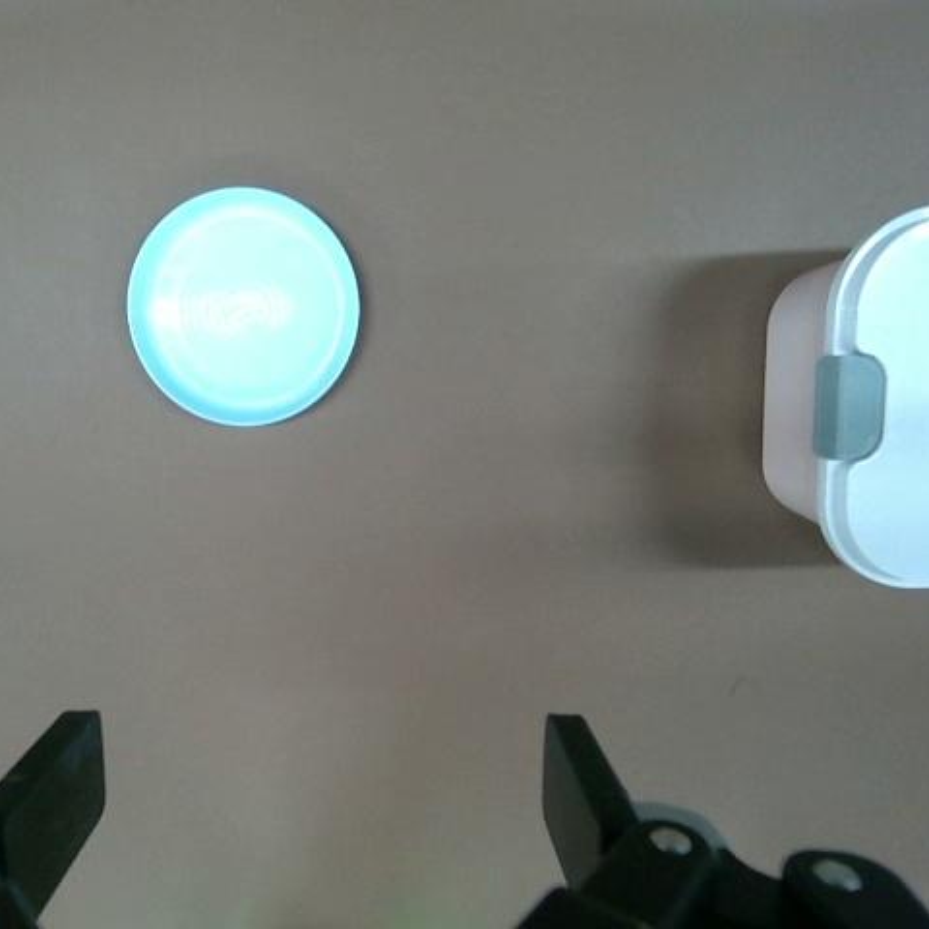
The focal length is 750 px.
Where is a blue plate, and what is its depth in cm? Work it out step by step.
Position in the image: (242, 304)
Edges: (160, 223), (328, 391)
Apparent span = √((328 − 160)² + (391 − 223)²) = 238 px
Physical span ≈ 18.6 cm
Distance = focal length × physical span ÷ apparent span = 750 × 18.6 ÷ 238 = 58.6 cm
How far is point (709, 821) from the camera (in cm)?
66.8
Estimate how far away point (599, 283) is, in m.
0.599
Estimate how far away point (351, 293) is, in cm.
59.3
